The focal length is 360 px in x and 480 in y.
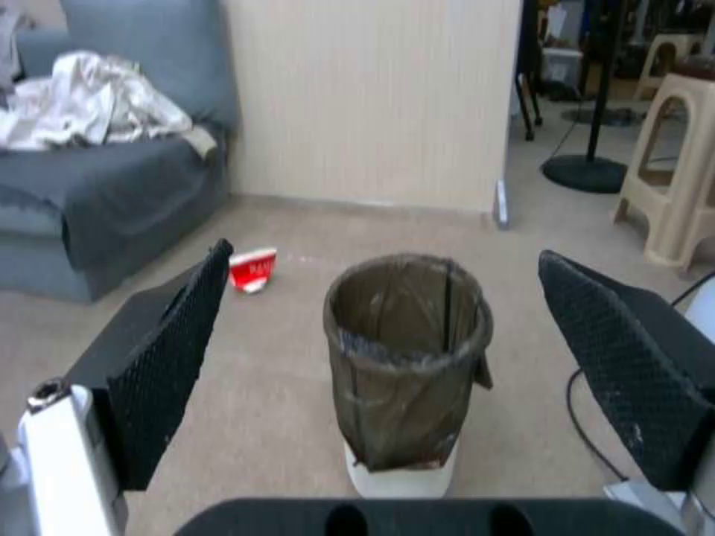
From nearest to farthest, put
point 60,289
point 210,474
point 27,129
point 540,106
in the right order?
point 210,474
point 60,289
point 27,129
point 540,106

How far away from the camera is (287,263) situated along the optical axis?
1.17m

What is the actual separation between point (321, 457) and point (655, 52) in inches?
139.40

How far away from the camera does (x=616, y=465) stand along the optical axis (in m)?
0.61

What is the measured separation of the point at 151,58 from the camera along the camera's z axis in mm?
1331

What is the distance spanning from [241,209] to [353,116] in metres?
0.54

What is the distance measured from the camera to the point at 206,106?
1386mm

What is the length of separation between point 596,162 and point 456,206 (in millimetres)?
841

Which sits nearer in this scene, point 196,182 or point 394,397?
point 394,397

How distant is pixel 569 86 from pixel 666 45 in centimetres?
65.0

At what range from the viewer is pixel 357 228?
1360mm

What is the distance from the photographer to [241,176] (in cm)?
161.2

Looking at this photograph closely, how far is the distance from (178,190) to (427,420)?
111.6 cm

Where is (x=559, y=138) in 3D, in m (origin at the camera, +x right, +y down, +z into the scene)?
(1.245, -0.605, 2.246)

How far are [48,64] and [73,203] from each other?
0.90 metres

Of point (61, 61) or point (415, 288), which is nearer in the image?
point (415, 288)

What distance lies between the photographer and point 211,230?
137.0cm

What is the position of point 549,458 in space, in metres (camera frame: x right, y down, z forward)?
(0.329, 0.250, 0.625)

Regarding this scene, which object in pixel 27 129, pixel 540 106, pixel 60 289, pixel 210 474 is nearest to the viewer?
pixel 210 474

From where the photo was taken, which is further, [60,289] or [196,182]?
[196,182]

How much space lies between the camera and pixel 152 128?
4.151ft

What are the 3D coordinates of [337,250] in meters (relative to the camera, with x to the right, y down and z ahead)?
(-0.077, -0.043, 1.232)

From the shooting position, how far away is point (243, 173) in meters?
1.60
